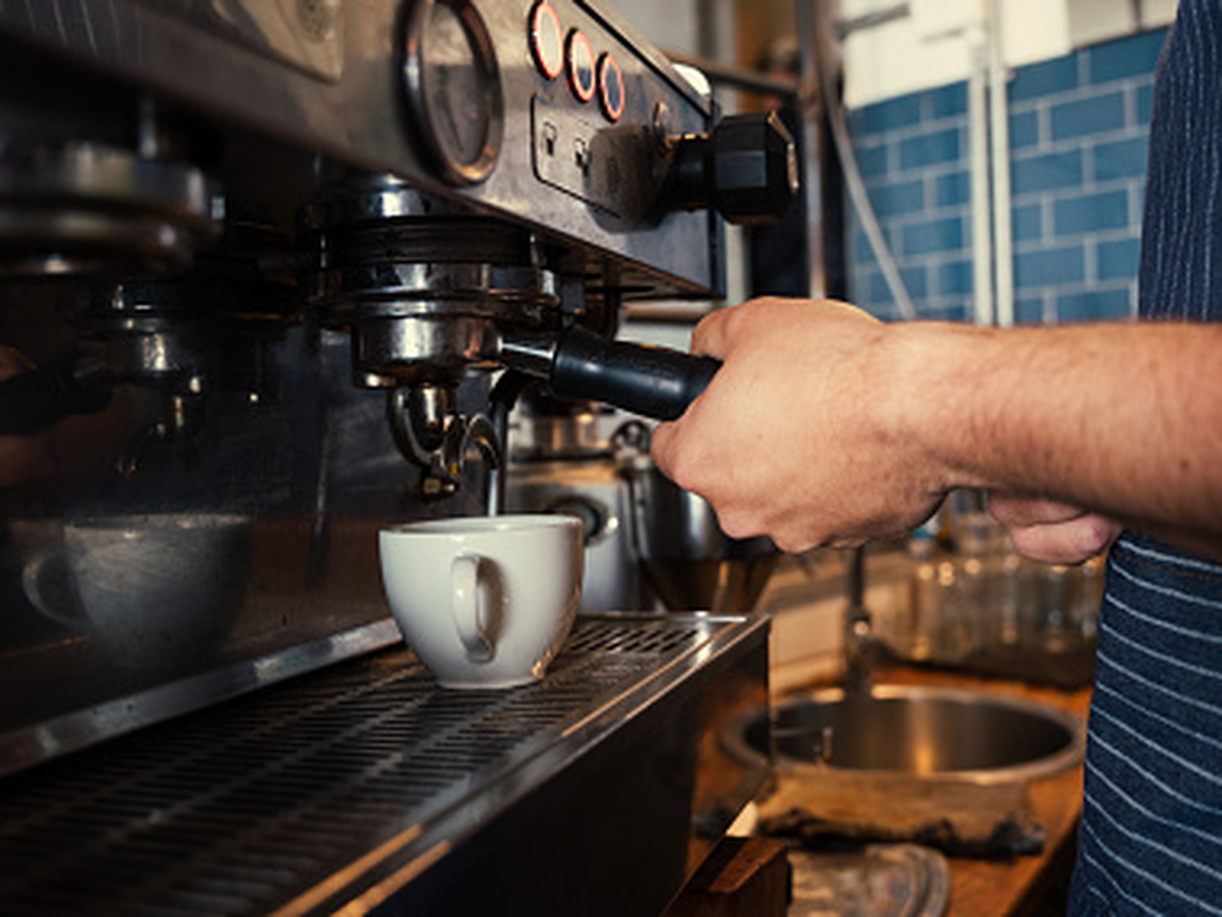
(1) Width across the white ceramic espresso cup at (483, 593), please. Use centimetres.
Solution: 7.8 centimetres.
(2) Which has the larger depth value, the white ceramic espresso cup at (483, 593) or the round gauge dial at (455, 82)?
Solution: The white ceramic espresso cup.
